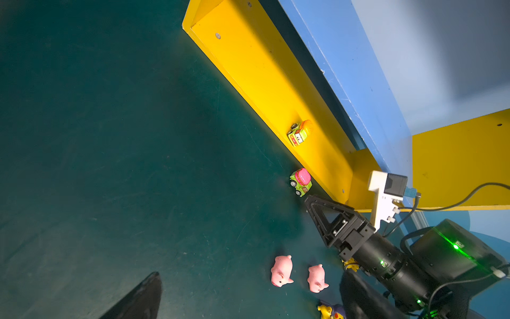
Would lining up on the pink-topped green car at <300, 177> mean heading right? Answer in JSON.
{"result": true}

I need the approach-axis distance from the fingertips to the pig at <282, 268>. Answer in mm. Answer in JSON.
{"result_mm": 130}

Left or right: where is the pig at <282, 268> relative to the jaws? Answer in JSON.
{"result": "right"}

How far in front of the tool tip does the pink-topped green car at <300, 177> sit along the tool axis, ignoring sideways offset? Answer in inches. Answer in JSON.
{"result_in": 9.3}

